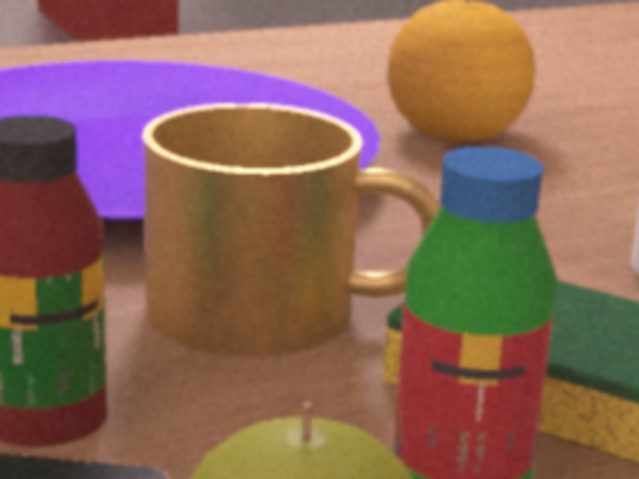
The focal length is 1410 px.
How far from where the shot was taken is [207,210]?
1.726 ft

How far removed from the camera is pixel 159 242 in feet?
1.79

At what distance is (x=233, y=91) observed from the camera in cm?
82.5

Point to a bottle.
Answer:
(477, 340)

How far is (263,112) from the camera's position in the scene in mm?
595

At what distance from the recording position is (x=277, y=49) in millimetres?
977
